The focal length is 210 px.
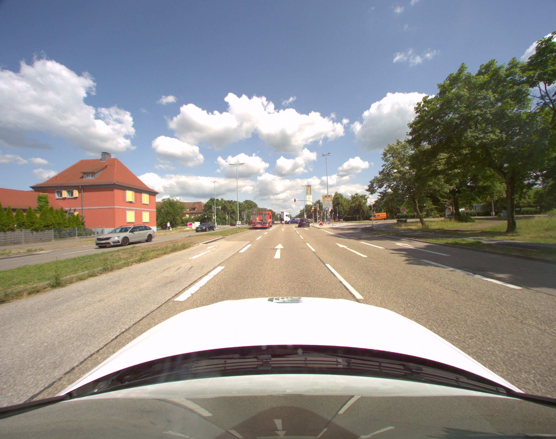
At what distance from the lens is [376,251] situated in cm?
944

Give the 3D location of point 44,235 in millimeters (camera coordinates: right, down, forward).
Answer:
(-22326, 1574, 19534)

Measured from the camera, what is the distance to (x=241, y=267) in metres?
6.71

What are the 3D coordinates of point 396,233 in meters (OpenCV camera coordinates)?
(9.74, 1.31, 17.72)

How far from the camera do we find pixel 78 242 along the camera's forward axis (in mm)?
18965

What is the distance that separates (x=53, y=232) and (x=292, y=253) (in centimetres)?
2573

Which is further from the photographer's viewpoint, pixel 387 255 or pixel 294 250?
pixel 294 250

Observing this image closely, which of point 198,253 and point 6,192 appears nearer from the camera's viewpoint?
point 198,253

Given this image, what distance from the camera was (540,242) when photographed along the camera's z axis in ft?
31.6

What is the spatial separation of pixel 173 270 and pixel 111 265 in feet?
6.47

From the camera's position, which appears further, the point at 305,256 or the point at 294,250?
the point at 294,250

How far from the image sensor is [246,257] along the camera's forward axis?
8.40 meters

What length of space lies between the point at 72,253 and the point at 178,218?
127ft

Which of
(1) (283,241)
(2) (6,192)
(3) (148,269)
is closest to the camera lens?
(3) (148,269)

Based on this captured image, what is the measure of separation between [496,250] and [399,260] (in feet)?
14.5

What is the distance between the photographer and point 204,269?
6.44m

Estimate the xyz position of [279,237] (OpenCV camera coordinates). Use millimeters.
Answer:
(-175, 1593, 17507)

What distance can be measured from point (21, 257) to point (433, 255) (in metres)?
20.5

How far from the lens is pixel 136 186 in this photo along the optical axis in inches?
1183

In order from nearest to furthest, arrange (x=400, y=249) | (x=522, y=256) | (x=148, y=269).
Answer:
(x=148, y=269) < (x=522, y=256) < (x=400, y=249)

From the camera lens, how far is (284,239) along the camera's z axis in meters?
15.7

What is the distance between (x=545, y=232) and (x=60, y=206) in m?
45.7

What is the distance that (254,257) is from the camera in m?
8.46
